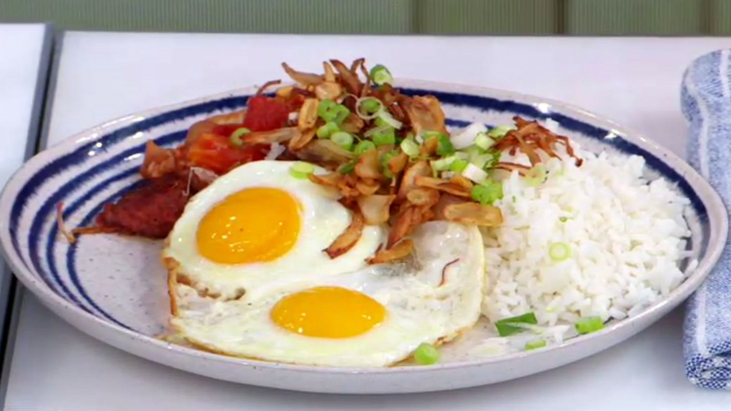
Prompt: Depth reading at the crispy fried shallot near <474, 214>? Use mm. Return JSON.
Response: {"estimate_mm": 649}

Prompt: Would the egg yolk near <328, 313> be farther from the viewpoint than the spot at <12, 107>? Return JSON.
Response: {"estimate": false}

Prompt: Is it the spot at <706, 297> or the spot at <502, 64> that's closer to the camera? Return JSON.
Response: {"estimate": "spot at <706, 297>"}

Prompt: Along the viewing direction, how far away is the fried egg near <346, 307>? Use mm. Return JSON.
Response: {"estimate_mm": 615}

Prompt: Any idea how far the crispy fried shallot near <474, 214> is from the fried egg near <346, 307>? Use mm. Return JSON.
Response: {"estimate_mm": 68}

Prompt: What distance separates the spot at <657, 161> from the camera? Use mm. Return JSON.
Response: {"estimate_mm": 705}

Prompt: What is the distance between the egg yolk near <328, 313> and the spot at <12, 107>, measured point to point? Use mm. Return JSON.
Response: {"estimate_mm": 222}

